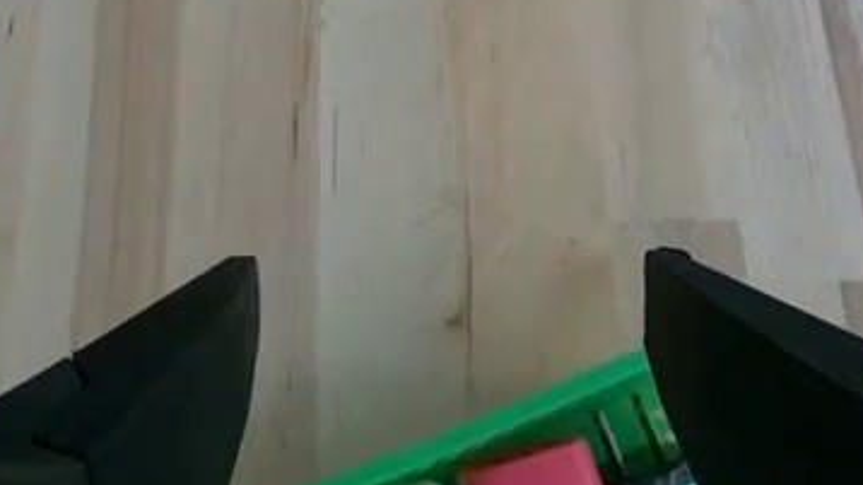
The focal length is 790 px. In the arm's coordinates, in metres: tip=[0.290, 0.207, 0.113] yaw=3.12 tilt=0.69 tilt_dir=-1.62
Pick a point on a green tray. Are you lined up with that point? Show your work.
Green tray: at (423, 457)
Where the gripper would land, going straight down: (421, 368)
Error right in the picture ≈ -0.004 m
Error up in the picture ≈ -0.023 m
Picture right, in the arm's axes = (cos(yaw), sin(yaw)) = (cos(3.12), sin(3.12)) = (-1.000, 0.022)
Picture up, in the arm's axes = (-sin(yaw), cos(yaw)) = (-0.022, -1.000)
Move = error right × picture right + error up × picture up = -0.004 × (-1.000, 0.022) + (-0.023) × (-0.022, -1.000) = (0.005, 0.023) m
Target = tip + move = (0.290, 0.207) + (0.005, 0.023) = (0.295, 0.230) m
Distance to move = √(0.005² + 0.023²) = 0.024 m
Lined up (within 0.02 m)? 0.024 ≥ 0.02, so no
